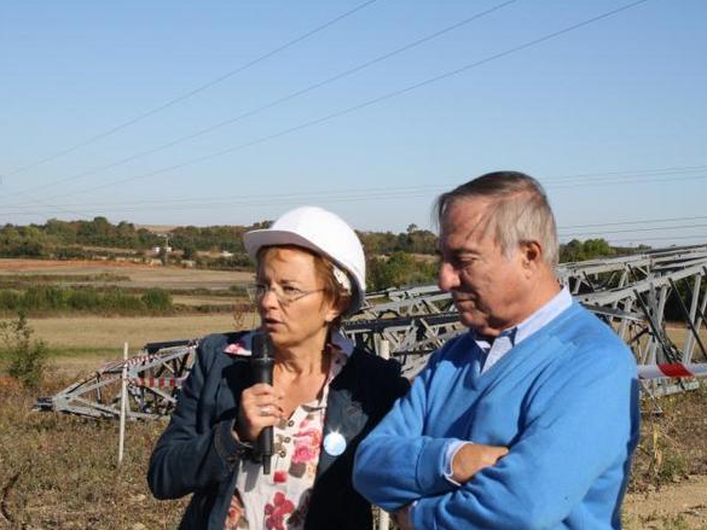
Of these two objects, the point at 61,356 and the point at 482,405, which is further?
the point at 61,356

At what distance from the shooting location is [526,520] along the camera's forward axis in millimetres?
2087

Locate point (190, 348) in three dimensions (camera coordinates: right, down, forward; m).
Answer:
(-2.54, 1.30, 15.81)

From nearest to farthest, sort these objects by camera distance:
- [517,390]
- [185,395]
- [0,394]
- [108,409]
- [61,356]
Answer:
[517,390]
[185,395]
[108,409]
[0,394]
[61,356]

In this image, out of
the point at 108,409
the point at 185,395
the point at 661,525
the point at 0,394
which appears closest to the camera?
the point at 185,395

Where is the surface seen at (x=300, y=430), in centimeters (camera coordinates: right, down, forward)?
(-14, 45, 273)

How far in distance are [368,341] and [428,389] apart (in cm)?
1299

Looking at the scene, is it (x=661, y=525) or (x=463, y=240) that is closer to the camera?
(x=463, y=240)

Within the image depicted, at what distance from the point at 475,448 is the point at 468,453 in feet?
0.07

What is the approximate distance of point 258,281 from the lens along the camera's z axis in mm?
2781

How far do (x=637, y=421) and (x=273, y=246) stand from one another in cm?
106

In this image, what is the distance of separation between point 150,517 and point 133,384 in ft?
22.6

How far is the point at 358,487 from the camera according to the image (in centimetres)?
242

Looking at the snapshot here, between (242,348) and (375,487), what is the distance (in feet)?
2.03

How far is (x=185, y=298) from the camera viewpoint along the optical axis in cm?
5639

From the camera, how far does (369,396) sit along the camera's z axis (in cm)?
279

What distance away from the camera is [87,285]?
5903cm

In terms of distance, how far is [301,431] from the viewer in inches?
107

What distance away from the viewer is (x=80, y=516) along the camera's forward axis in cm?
829

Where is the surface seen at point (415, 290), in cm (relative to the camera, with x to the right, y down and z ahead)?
(112, 46, 1830)

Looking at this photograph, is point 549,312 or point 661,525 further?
point 661,525

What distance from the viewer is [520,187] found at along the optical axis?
2.45m

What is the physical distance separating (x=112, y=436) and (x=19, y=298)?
3818 centimetres
